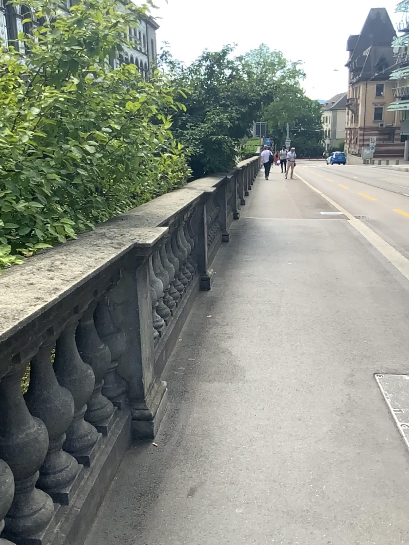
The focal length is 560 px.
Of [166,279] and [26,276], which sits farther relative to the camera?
[166,279]

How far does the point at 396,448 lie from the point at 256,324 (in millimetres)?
2036

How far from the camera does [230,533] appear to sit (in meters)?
2.17

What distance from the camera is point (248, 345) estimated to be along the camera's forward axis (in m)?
4.27

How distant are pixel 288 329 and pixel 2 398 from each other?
3134 mm

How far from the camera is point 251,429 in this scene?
9.84ft

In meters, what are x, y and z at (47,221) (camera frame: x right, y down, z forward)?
(-0.70, -0.23, 2.52)

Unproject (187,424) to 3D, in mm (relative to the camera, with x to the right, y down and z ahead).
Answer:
(-91, 839, 3070)

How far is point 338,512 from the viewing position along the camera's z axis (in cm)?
230

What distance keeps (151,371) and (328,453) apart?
41.4 inches

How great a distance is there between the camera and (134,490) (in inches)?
96.6

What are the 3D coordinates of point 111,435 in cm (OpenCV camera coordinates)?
(-41, 72, 246)

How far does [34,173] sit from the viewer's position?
8.67ft

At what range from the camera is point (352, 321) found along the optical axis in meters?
4.69

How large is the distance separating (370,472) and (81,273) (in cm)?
166

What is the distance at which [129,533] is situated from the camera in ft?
7.12

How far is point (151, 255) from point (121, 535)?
1.51 metres

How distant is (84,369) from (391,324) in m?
3.06

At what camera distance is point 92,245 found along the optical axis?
245cm
